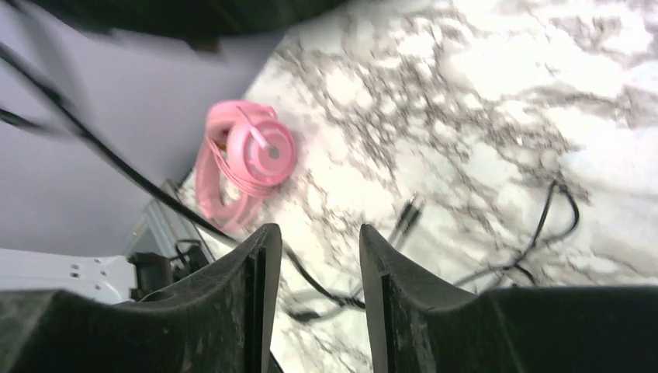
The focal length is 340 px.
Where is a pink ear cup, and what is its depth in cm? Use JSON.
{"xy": [245, 130], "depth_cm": 45.7}
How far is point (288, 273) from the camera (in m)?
0.478
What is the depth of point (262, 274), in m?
0.106
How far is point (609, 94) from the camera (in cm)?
33.1
